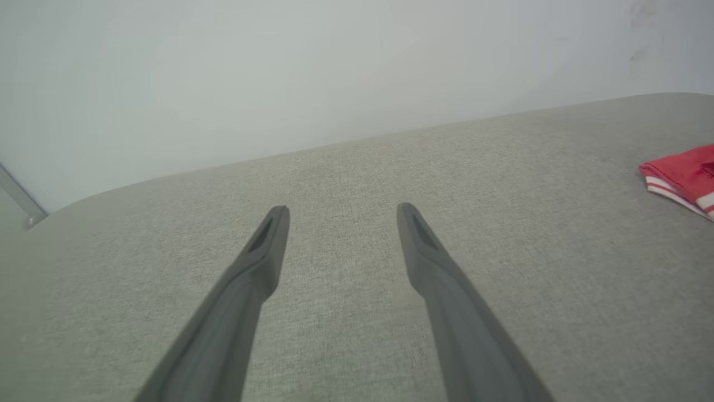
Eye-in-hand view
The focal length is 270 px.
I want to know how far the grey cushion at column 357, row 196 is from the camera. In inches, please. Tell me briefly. 11 inches, roughly.
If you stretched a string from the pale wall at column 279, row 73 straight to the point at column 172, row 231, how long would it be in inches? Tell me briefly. ~14 inches
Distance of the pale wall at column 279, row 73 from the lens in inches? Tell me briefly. Around 20 inches.
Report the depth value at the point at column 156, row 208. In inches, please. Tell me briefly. It's 12 inches away.
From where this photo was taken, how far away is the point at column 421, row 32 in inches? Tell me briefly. Depth: 19 inches.
